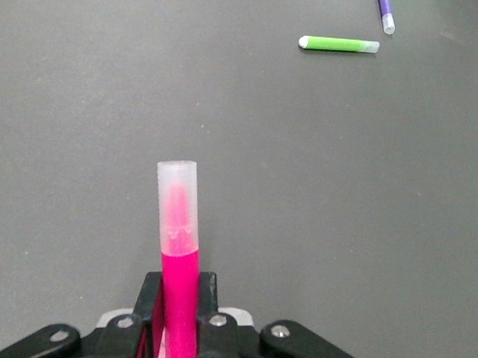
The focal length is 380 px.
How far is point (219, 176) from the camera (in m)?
0.347
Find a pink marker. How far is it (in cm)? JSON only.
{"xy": [176, 175], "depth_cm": 14.5}
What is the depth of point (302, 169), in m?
0.381
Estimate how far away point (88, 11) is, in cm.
40.8
